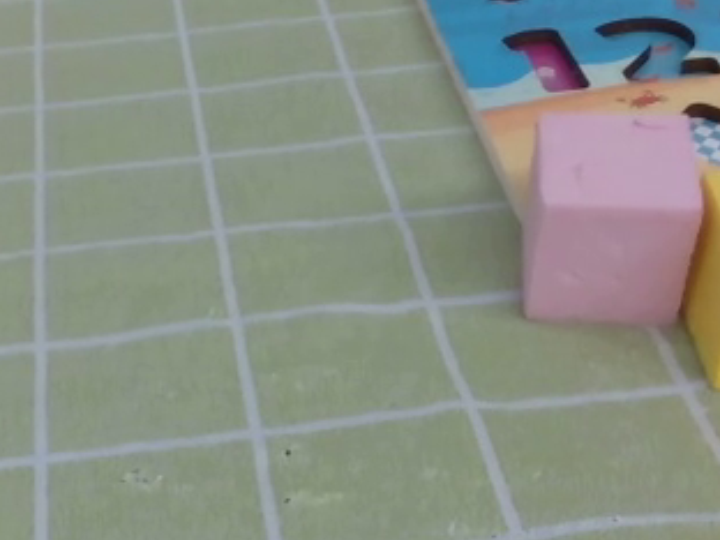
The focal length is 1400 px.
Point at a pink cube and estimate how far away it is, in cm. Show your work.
Position in the image: (612, 211)
Edge pixels: (608, 322), (617, 115)
Span in the image = √((617 − 608)² + (322 − 115)²) = 207 px
Real span ≈ 5.5 cm
Distance from the camera = focal length × real span / span in the image = 1400 × 5.5 / 207 = 37.2 cm
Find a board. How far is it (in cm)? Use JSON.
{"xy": [695, 10], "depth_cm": 48.7}
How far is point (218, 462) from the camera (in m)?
0.334
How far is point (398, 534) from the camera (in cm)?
31.2
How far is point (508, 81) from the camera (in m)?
0.456
